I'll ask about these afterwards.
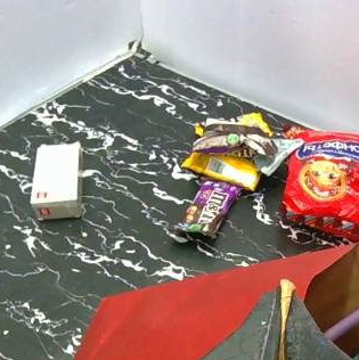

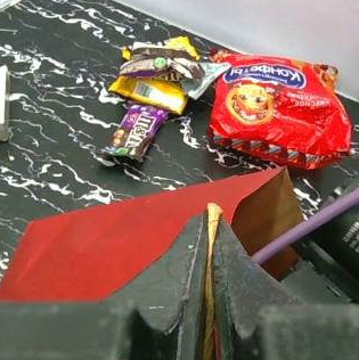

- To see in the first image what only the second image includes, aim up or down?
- down
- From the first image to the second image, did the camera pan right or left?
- right
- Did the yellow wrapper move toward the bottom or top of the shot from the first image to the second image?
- top
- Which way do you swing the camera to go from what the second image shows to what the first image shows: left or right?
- left
